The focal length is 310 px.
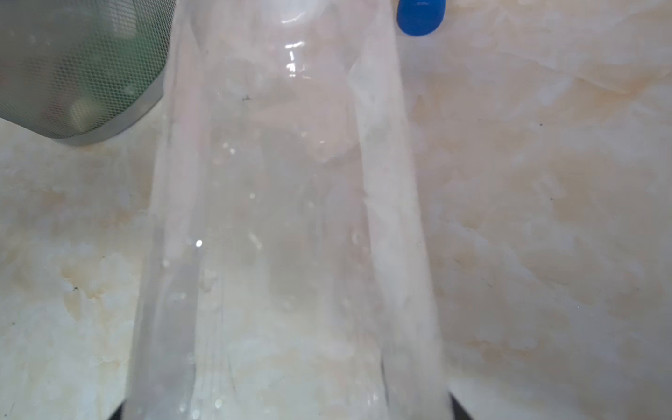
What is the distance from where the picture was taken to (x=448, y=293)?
0.196 m

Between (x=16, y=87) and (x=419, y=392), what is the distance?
0.311 meters

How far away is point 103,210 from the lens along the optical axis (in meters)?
0.254

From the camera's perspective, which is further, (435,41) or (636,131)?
(435,41)

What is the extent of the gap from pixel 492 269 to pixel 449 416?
140mm

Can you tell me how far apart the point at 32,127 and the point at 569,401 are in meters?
0.422

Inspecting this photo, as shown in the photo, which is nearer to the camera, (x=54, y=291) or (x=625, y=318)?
(x=625, y=318)

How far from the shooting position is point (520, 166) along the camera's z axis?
208 mm

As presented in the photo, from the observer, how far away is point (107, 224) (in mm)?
249

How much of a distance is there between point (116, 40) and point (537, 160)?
311mm

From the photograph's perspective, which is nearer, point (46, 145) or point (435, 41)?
point (435, 41)

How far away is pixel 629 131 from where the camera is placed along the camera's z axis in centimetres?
20.3

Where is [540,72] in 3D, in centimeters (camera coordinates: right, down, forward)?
(13.2, -8.6, 22.1)

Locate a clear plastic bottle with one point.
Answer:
(285, 173)

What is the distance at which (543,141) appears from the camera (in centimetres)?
20.9

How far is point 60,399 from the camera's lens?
0.217 m

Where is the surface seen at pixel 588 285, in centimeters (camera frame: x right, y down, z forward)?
(12.6, 3.4, 18.8)

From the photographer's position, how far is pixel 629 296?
0.184 meters
